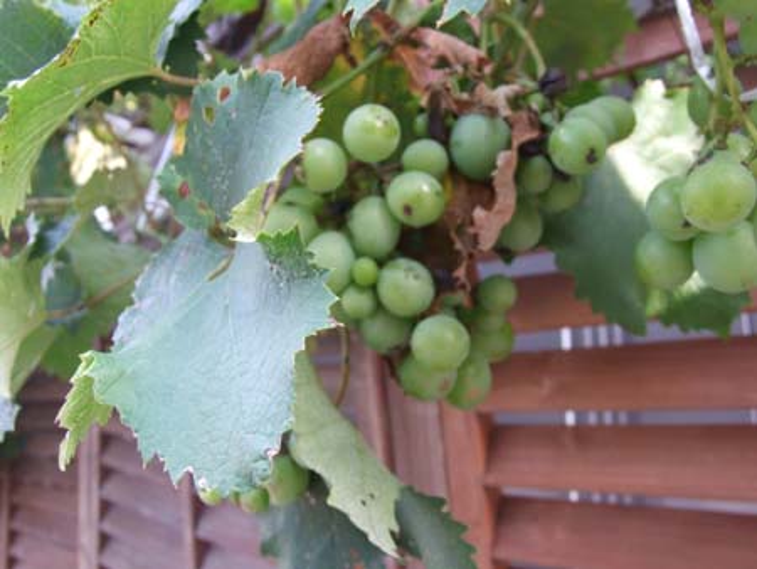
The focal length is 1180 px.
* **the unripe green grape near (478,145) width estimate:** 0.018 m
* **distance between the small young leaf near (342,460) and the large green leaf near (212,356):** 0.064 m
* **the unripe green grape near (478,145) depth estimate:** 0.346 m
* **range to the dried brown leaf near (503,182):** 0.342 m
